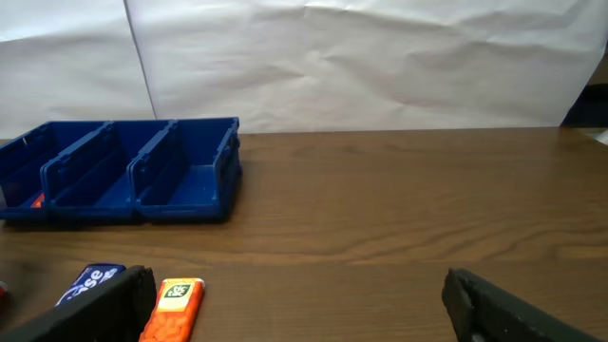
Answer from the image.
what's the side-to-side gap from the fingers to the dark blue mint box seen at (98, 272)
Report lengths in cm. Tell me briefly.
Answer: About 18.9 cm to the left.
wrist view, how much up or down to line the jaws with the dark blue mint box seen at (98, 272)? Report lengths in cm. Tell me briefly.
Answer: I'd say 13.9 cm down.
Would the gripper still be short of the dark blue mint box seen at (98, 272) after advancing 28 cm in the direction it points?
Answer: No.
